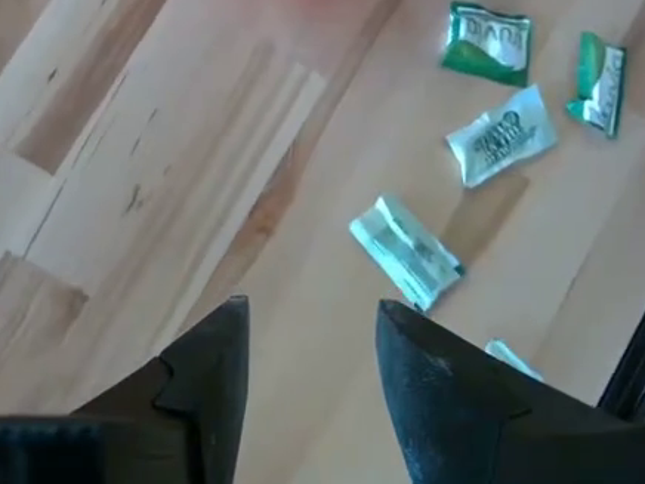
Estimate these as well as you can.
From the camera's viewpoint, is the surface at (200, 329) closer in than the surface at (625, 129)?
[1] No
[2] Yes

2

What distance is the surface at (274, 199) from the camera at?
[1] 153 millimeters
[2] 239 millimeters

2

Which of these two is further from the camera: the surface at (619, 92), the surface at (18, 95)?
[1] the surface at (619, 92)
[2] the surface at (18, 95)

1

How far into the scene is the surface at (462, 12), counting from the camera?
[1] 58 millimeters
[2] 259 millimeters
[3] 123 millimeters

2

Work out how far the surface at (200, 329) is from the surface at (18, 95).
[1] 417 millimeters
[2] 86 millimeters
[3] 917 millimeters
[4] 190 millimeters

4

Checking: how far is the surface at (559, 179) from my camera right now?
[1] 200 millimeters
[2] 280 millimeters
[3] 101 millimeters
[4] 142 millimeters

2

